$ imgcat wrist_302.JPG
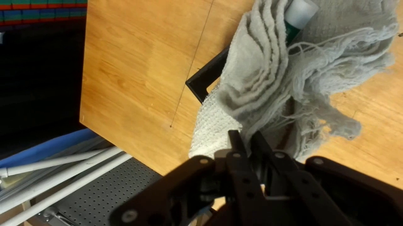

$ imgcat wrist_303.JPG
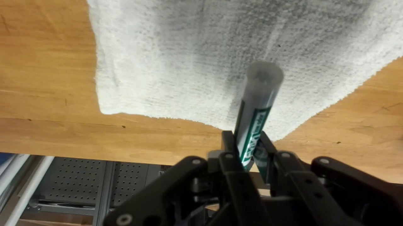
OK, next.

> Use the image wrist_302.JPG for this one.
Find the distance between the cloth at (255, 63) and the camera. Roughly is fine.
Somewhere near 6 inches.
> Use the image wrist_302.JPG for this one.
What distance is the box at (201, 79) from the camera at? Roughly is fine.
Depth: 10 inches.
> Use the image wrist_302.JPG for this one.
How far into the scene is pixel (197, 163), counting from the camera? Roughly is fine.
Around 5 inches.
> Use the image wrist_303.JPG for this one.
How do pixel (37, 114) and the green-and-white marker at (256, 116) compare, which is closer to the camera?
The green-and-white marker at (256, 116), it seems.
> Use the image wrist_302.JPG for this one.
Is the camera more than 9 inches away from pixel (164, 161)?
yes
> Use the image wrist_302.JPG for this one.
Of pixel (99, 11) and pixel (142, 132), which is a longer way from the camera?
Pixel (142, 132) sits farther back.
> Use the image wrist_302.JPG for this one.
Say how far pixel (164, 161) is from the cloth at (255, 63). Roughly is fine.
I'd say 17 inches.
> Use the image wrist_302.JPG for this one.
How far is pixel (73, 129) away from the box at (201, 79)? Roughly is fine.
Best guess: 26 inches.
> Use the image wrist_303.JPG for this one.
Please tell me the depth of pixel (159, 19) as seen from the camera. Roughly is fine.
Around 6 inches.
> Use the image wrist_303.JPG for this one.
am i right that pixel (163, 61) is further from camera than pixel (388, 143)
no
